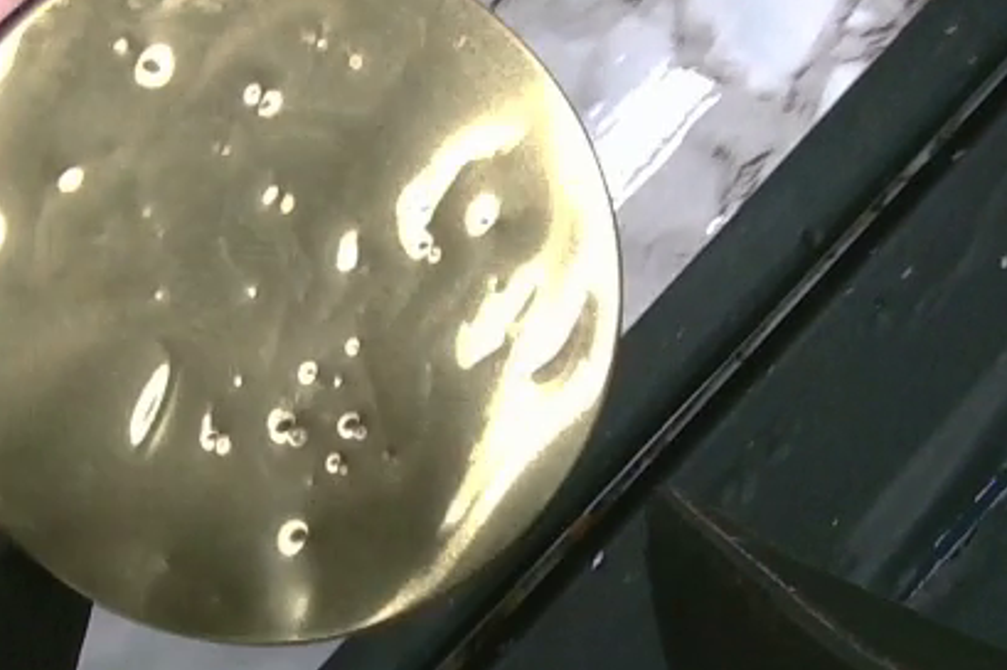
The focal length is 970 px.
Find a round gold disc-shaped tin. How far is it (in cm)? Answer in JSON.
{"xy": [262, 252], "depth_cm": 10.2}
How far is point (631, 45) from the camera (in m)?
0.185
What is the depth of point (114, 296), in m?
0.101
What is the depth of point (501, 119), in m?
0.104
